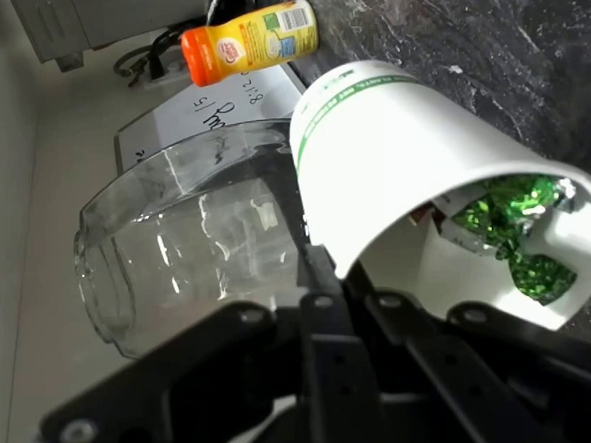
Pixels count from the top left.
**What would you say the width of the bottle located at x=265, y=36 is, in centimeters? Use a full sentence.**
To grasp the bottle located at x=265, y=36, the gripper must open about 6.7 cm.

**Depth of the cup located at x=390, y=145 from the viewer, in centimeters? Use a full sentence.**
Seen from the camera, the cup located at x=390, y=145 lies at a depth of 14.7 cm.

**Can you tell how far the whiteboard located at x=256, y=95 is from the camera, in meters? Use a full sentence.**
Looking through the camera, the whiteboard located at x=256, y=95 is about 0.857 m away.

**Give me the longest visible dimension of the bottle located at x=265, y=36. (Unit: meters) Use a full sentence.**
Tip to tip, the bottle located at x=265, y=36 measures about 0.168 m.

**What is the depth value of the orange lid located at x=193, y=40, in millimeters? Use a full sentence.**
Relative to the camera, the orange lid located at x=193, y=40 sits at a depth of 653 mm.

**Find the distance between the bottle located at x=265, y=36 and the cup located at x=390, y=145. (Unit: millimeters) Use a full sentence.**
Measured point to point, the bottle located at x=265, y=36 and the cup located at x=390, y=145 are 547 mm apart.

